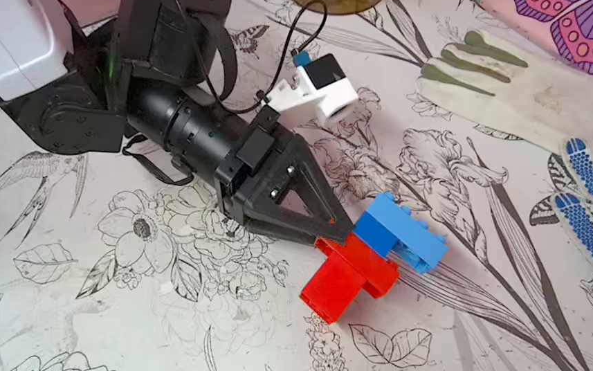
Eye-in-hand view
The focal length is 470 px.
<question>Which is nearer in depth, the spot at 149,100 or the spot at 541,176?</question>
<answer>The spot at 149,100.</answer>
<question>Now determine: the spot at 313,27 or the spot at 255,365, which is farther from the camera?</question>
<answer>The spot at 313,27.</answer>
<question>distance camera the spot at 8,337</question>
<answer>36.9cm.</answer>
<question>What is the depth value of the spot at 286,25?</question>
<answer>62.5cm.</answer>
<question>Work out how far the spot at 393,82 is from the camera's viewpoint.</question>
<answer>56.5cm.</answer>
<question>What is the Euclidean distance between the spot at 8,337 and the spot at 286,25?</question>
<answer>46.3cm.</answer>
<question>How much is the distance from the spot at 149,100 to the spot at 313,27?</question>
<answer>32.9cm.</answer>
<question>Between the spot at 255,365 and the spot at 393,82, what's the distance?</question>
<answer>34.8cm.</answer>
